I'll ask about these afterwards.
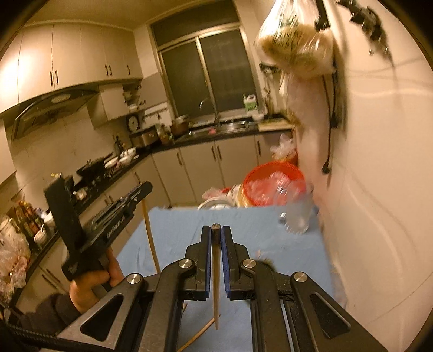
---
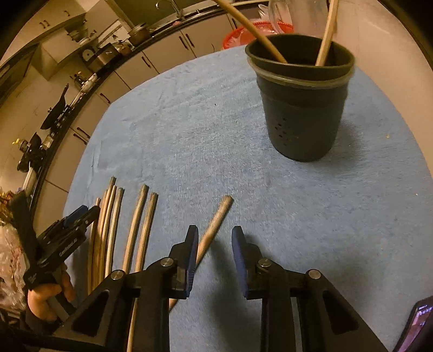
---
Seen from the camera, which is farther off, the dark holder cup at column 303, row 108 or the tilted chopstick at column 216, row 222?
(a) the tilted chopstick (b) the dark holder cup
a
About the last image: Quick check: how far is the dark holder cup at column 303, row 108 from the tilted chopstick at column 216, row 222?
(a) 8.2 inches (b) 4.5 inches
b
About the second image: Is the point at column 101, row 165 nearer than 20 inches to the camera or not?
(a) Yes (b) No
a
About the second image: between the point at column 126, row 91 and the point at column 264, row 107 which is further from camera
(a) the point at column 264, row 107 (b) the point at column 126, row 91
b
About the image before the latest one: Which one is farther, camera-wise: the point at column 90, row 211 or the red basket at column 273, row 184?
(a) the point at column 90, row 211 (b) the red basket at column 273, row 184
a
